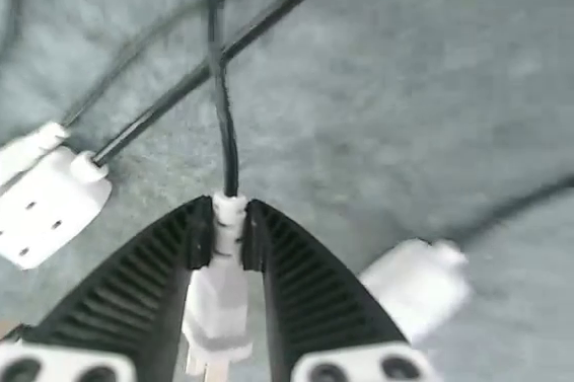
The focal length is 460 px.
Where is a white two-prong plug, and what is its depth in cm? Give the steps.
Position in the image: (61, 195)
Edges: (20, 180), (72, 238)
Size in pixels = √((72 - 20)² + (238 - 180)²) = 78 px
Actual size ≈ 2.9 cm
Depth = focal length · actual size / size in pixels = 460 · 2.9 / 78 = 17.1 cm
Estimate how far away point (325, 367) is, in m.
0.074
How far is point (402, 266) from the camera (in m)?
0.183
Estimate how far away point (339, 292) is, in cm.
9.3
